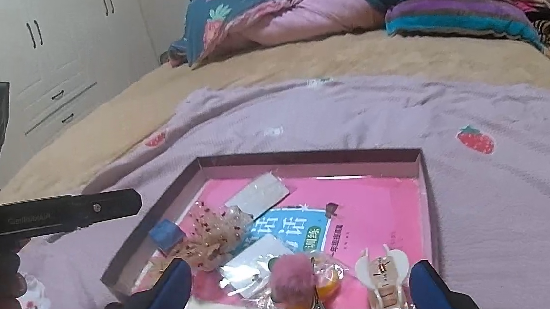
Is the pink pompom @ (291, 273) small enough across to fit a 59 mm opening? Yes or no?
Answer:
Yes.
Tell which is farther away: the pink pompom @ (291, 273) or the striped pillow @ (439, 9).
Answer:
striped pillow
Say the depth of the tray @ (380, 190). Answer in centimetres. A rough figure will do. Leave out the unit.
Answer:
33
